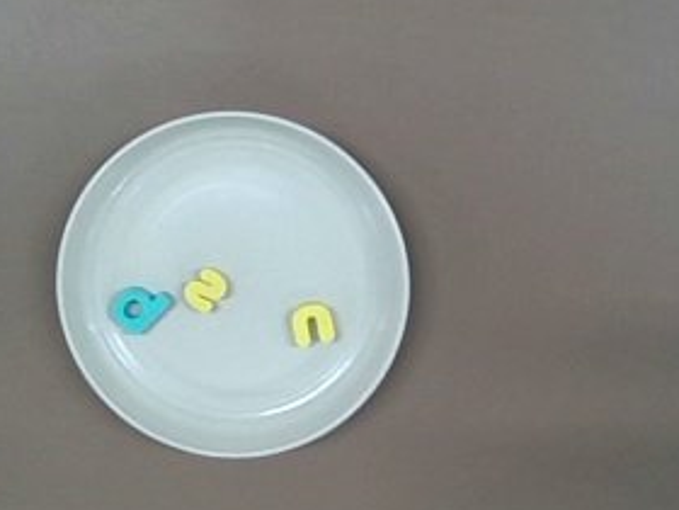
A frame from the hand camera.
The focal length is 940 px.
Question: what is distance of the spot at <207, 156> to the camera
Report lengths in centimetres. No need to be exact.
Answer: Around 53 centimetres

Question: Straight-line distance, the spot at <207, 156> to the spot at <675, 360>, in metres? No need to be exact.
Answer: Around 0.30 metres

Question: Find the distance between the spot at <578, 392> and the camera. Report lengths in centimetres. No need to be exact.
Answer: Around 56 centimetres

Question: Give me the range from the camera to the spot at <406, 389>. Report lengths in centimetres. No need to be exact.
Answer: Around 56 centimetres

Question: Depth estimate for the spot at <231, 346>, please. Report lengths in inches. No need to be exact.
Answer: Around 22 inches

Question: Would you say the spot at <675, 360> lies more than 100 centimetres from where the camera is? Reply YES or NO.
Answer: NO

